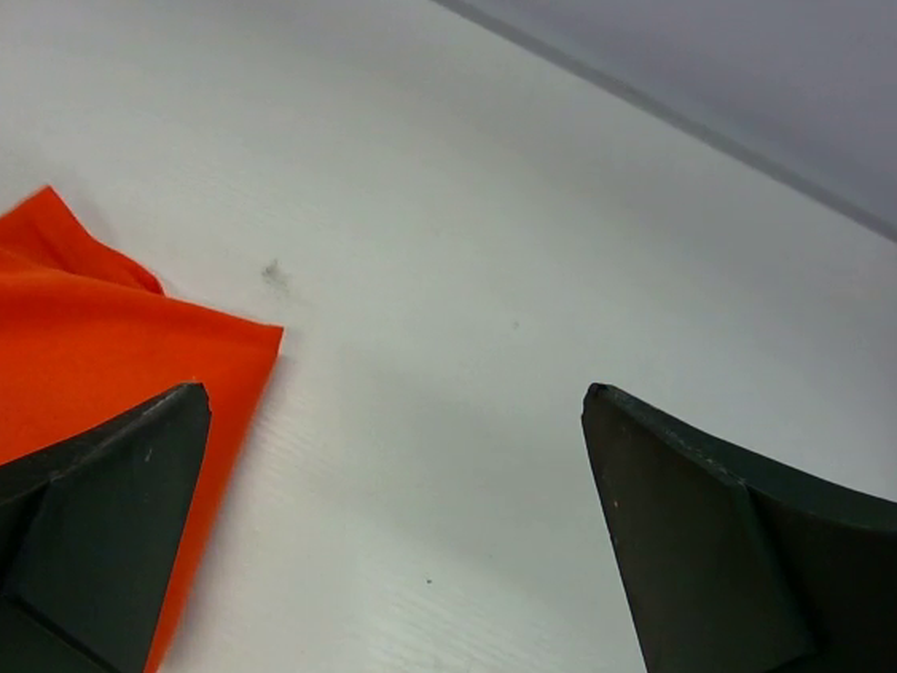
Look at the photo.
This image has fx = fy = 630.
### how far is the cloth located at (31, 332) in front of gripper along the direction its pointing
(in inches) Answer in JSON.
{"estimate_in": 3.0}

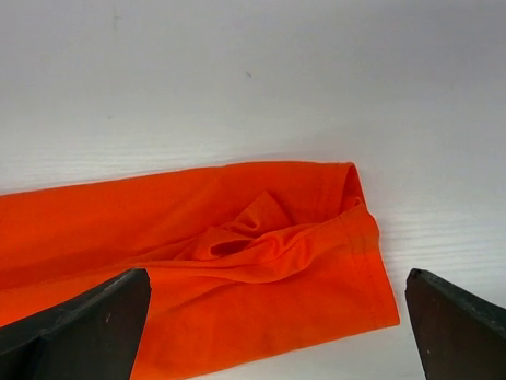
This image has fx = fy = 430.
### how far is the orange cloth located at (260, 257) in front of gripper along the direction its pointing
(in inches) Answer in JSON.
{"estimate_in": 2.5}

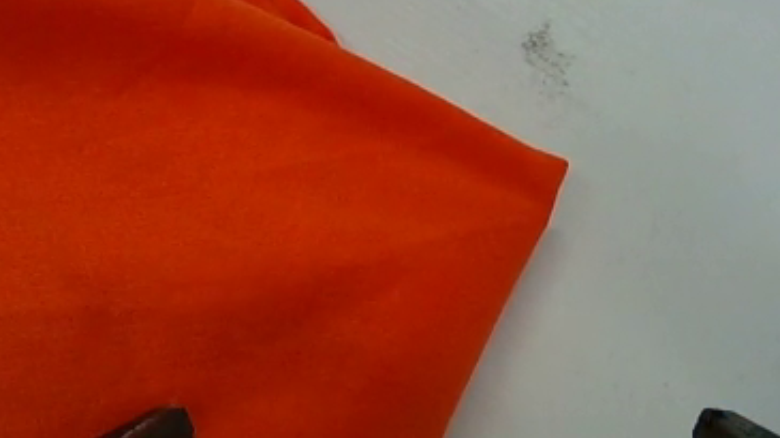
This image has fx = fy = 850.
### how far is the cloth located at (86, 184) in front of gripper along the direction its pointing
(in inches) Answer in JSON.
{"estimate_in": 1.4}

